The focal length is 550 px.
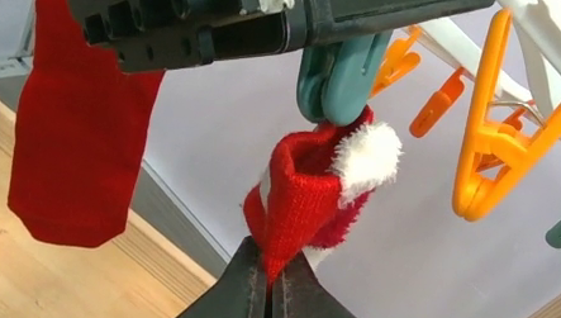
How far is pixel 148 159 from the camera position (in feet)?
2.596

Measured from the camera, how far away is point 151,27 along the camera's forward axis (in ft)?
0.353

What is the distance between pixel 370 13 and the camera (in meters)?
0.123

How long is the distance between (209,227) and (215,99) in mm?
179

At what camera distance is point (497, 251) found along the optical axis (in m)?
0.543

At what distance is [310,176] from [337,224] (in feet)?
0.058

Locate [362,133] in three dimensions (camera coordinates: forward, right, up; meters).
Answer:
(0.130, 0.019, 0.006)

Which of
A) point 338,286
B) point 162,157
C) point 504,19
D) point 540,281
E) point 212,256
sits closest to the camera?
point 504,19

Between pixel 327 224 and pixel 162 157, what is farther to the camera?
pixel 162 157

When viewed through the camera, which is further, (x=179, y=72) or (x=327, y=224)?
(x=179, y=72)

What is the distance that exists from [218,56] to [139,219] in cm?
53.7

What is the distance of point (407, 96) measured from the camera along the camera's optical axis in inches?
22.02

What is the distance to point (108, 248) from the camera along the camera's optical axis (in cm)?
62.1

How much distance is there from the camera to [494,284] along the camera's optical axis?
1.808 ft

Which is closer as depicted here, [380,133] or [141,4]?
[141,4]

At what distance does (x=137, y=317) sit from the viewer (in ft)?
1.898

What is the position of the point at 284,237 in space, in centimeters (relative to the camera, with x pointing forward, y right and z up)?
(11.2, 0.1, -1.6)

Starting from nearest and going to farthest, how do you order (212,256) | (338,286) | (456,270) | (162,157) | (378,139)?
(378,139), (456,270), (338,286), (212,256), (162,157)

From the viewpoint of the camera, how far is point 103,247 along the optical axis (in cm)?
61.9

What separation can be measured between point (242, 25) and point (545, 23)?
12.9cm

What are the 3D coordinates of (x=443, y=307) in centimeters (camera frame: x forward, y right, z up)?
(58.7, 17.7, -16.1)

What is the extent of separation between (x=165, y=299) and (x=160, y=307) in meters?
0.013

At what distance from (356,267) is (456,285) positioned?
117 millimetres
